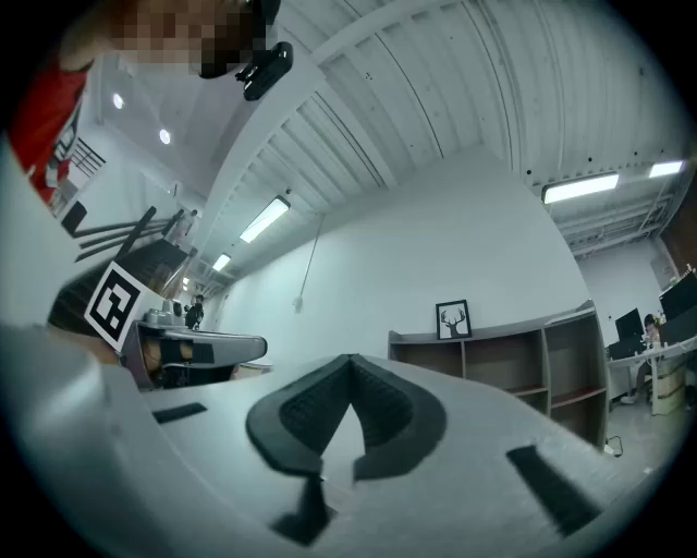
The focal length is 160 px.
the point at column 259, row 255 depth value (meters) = 3.30
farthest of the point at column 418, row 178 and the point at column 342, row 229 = point at column 342, row 229
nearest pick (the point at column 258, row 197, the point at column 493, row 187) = point at column 493, row 187
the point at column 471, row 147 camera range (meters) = 1.09
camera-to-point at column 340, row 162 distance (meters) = 1.55
